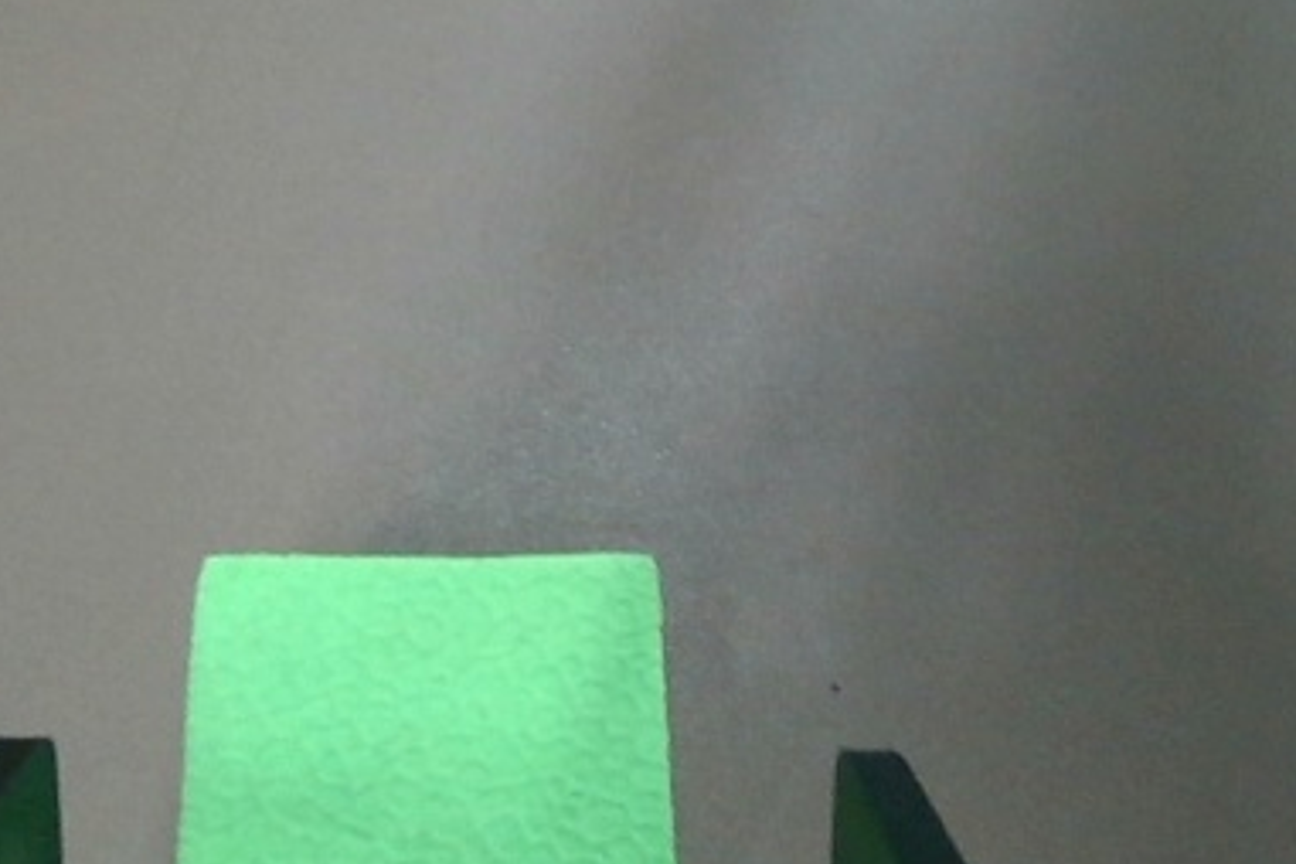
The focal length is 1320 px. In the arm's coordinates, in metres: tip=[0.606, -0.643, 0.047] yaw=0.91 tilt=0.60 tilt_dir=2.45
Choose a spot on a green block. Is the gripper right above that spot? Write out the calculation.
Green block: pixel (430, 818)
Where the gripper would land: (448, 819)
Gap right in the image ~ -0.002 m
Gap up in the image ~ -0.001 m
Image right, in the arm's axes = (cos(yaw), sin(yaw)) = (cos(0.91), sin(0.91)) = (0.614, 0.790)
Image up, in the arm's axes = (-sin(yaw), cos(yaw)) = (-0.790, 0.614)
Move = gap right * image right + gap up * image up = -0.002 * (0.614, 0.790) + (-0.001) * (-0.790, 0.614) = (0.000, -0.002) m
Target = tip + move = (0.606, -0.643) + (0.000, -0.002) = (0.606, -0.645) m
Length of the move = sqrt(0.000**2 + (-0.002)**2) = 0.002 m
Lined up (within 0.02 m)? 0.002 < 0.02, so yes
